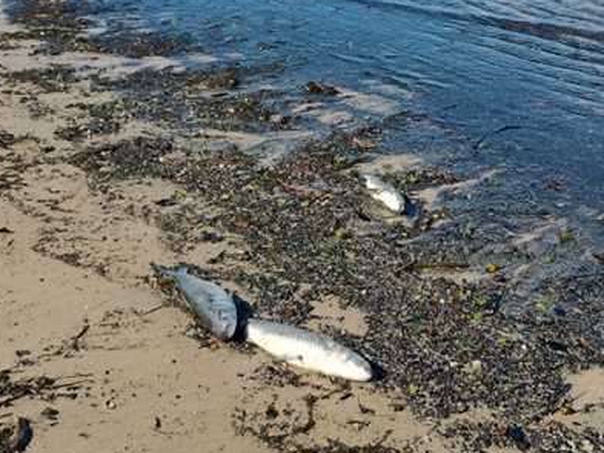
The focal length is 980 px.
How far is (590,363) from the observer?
15.1 feet

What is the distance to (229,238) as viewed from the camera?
5459 mm

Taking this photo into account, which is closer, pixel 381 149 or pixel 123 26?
pixel 381 149

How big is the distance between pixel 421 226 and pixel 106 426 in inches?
90.8

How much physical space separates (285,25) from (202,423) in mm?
5684

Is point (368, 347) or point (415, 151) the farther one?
point (415, 151)

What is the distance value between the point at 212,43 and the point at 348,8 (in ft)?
6.27

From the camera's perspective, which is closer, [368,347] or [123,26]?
[368,347]

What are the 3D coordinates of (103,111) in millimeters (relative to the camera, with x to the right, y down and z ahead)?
(-1399, -817, 6946)

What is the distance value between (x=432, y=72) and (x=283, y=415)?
4586 millimetres

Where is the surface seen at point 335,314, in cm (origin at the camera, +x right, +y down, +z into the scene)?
(17, 42, 488)

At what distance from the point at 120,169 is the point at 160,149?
38 cm

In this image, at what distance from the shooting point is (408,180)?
622cm

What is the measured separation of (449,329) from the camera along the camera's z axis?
478 centimetres

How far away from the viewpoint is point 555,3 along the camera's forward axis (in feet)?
34.0

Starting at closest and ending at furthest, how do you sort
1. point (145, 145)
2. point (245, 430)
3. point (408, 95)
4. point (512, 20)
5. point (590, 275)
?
point (245, 430), point (590, 275), point (145, 145), point (408, 95), point (512, 20)

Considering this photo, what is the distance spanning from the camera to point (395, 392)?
4358 mm

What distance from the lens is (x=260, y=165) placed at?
628 centimetres

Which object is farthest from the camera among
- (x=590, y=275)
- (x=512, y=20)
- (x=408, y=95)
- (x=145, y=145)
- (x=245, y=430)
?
(x=512, y=20)

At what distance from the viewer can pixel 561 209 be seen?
19.6 feet

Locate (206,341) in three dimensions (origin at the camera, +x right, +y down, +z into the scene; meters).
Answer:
(-0.44, 0.52, 4.63)

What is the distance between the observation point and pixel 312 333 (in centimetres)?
451

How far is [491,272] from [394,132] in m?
1.92
